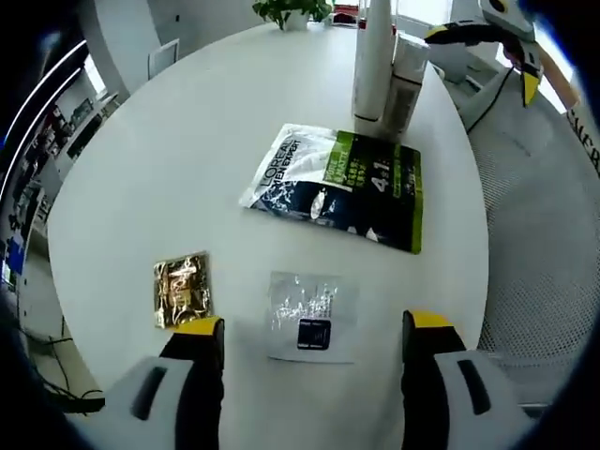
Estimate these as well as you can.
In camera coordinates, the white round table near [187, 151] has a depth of 21 cm.
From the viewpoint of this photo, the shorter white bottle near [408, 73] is 12 cm away.
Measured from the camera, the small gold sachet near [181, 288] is 14 cm away.
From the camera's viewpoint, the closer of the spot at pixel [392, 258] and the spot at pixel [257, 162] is the spot at pixel [392, 258].
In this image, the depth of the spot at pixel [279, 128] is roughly 21 cm.
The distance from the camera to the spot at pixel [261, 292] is 14 cm.
